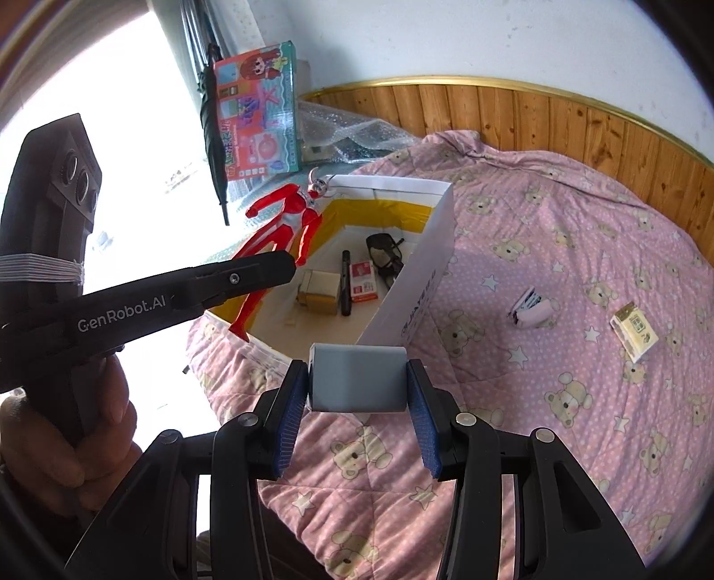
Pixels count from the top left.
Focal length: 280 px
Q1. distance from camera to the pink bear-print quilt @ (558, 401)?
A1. Approximately 227 mm.

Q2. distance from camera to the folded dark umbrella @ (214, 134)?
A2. Approximately 670 mm.

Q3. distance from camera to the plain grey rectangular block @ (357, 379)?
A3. Approximately 113 mm.

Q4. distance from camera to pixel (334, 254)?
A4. Approximately 477 mm.

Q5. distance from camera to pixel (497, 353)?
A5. Approximately 290 mm.

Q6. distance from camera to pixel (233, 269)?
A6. Approximately 118 mm.

